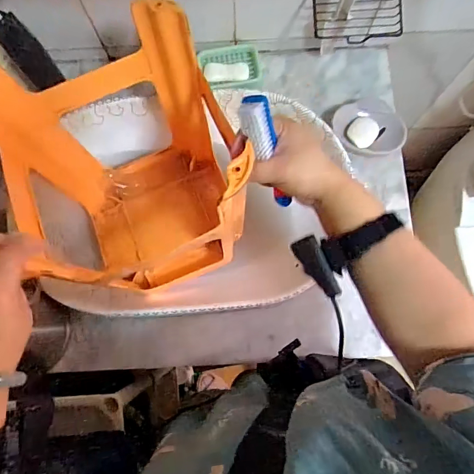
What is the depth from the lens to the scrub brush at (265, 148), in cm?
43.4
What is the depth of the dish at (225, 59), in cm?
75.3
